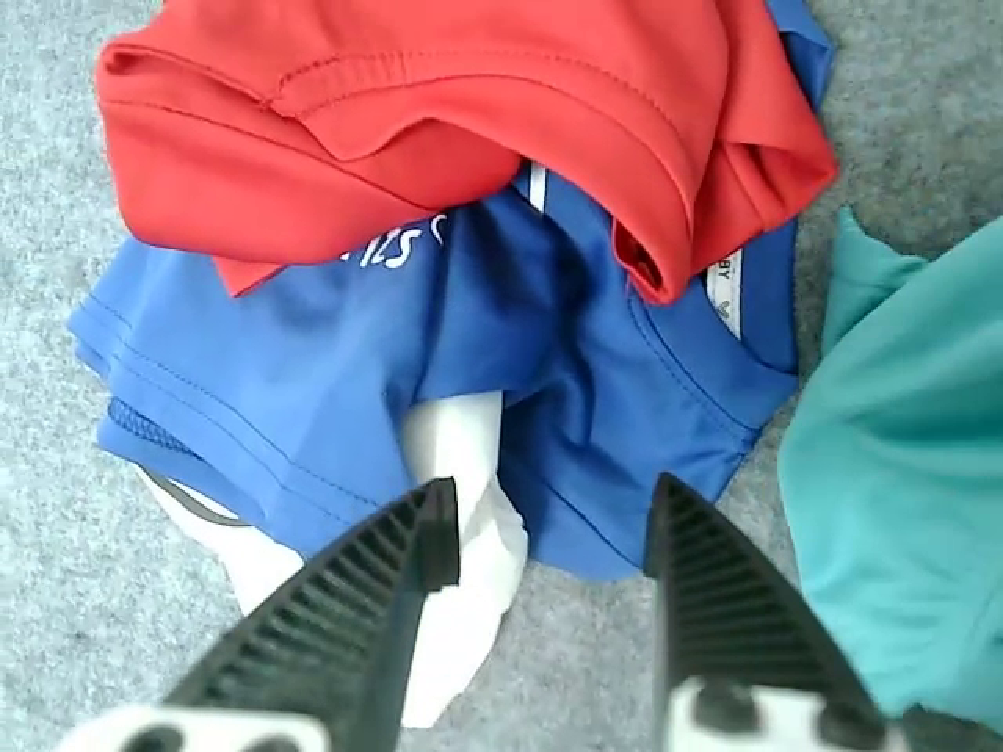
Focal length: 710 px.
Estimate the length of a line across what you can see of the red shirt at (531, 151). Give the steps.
Real size ≈ 19.9 cm
Endpoints: (107, 151), (831, 151)
Size in pixels = 831 - 107 = 724 px
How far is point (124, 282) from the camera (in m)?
0.279
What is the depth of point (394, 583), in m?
0.099
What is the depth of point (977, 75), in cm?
21.3
